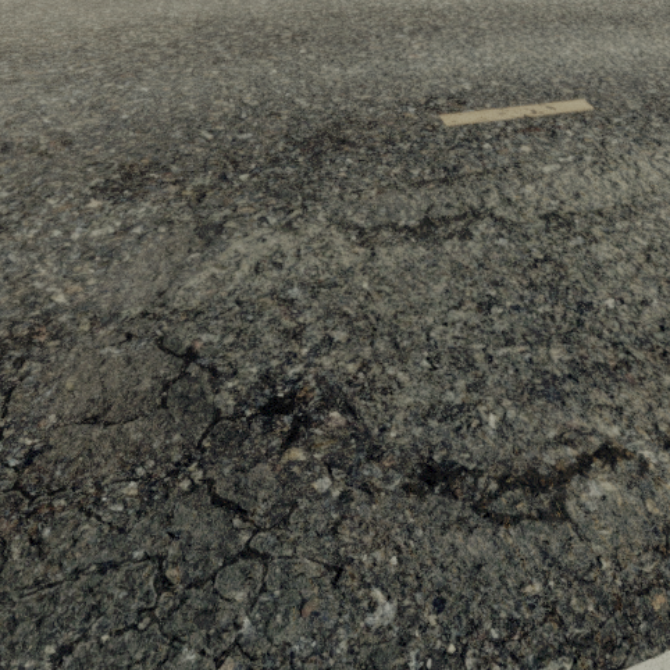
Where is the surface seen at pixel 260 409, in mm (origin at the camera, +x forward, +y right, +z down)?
(2249, -376, 362)

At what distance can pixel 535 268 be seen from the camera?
9.48 ft

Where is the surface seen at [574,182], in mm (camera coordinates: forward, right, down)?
(3396, 1836, -1181)

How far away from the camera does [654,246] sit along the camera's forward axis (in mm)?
3090

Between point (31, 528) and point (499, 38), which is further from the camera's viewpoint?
point (499, 38)

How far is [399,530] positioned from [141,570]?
1088mm

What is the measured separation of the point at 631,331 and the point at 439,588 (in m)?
1.86

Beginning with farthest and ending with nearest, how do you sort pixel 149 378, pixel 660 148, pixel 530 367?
pixel 660 148, pixel 530 367, pixel 149 378

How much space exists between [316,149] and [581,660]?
10.8 ft

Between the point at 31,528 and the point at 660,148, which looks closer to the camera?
the point at 31,528

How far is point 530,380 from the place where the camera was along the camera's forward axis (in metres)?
2.47

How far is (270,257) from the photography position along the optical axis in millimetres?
2750

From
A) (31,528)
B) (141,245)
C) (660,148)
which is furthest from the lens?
(660,148)

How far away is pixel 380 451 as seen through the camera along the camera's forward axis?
220 cm

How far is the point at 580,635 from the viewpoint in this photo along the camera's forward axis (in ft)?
6.30

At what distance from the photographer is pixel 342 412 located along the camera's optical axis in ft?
7.48

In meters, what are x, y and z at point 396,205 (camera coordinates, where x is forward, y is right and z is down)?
(3.10, 0.43, -0.93)

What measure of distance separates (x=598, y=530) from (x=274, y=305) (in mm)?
1915

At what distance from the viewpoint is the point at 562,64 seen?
449 centimetres

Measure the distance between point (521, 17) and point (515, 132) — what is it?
2.74m

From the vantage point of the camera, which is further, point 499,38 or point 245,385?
point 499,38

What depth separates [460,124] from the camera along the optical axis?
12.2 feet

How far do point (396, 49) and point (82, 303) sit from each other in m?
4.03
